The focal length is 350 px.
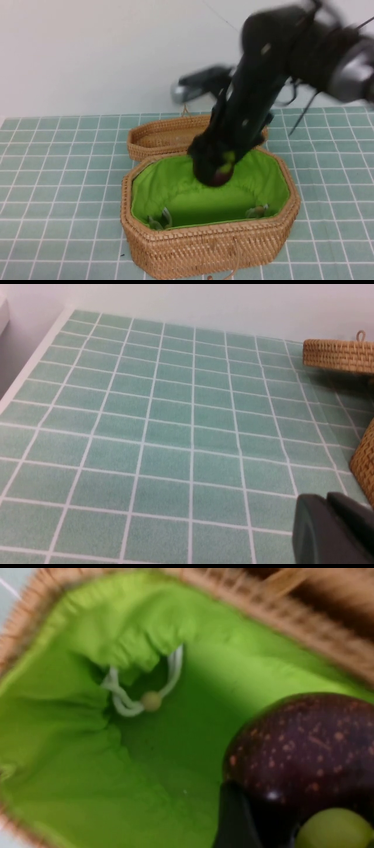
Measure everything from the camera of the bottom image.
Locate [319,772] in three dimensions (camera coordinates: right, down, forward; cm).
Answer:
(3.5, 1.5, 9.0)

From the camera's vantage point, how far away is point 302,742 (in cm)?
9.4

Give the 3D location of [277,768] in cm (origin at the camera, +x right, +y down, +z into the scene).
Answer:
(2.5, 1.5, 9.2)

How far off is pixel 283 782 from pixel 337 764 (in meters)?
0.01

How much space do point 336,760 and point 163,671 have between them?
0.19 metres

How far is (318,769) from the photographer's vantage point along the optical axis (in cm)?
9.0

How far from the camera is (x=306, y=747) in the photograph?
0.09m

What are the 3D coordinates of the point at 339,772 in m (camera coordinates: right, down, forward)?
(0.040, 0.015, 0.090)

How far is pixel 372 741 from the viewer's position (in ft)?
0.31

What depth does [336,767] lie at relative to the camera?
90 millimetres

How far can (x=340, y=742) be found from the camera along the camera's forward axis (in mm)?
92

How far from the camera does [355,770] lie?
0.295 ft

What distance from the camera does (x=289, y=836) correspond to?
0.08 metres

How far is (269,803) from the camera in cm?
9.2
